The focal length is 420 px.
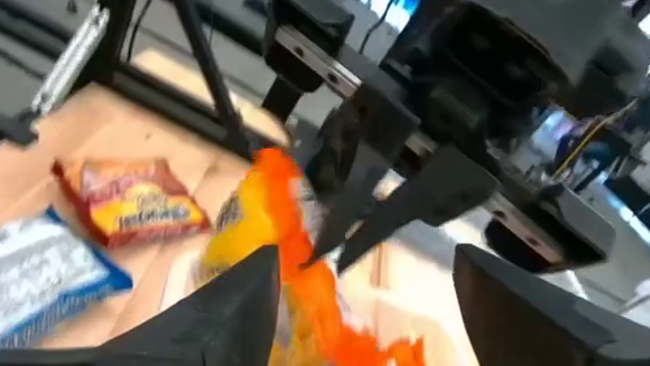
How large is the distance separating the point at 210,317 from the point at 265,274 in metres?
0.02

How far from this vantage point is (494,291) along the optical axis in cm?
8.4

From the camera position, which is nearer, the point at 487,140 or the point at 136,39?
the point at 487,140

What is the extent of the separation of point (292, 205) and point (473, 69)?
0.10m

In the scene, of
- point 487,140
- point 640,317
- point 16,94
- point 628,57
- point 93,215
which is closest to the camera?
point 628,57

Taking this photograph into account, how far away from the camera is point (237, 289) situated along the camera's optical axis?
7.8 centimetres

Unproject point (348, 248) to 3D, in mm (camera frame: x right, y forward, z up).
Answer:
(10, 174, -27)

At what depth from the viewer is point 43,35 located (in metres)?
0.61

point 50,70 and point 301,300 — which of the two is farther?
point 50,70

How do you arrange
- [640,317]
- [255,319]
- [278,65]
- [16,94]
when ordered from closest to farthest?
1. [255,319]
2. [278,65]
3. [16,94]
4. [640,317]

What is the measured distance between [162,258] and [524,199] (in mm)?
378

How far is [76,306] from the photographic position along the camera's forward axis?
349 millimetres

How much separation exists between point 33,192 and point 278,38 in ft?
1.20

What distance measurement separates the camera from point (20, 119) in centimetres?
48.7

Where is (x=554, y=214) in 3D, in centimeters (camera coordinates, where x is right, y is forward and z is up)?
(10.1, 18.4, -1.4)

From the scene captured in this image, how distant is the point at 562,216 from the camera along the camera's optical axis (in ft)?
0.59

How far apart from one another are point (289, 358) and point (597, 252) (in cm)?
14.1

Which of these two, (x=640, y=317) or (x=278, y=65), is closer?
(x=278, y=65)

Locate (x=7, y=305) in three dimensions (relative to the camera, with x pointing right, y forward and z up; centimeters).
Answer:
(-22.8, 30.4, -8.8)

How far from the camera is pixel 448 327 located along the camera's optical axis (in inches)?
24.68

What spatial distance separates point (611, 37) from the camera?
0.14m

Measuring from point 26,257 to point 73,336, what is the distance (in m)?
0.08

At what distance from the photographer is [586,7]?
0.15 meters
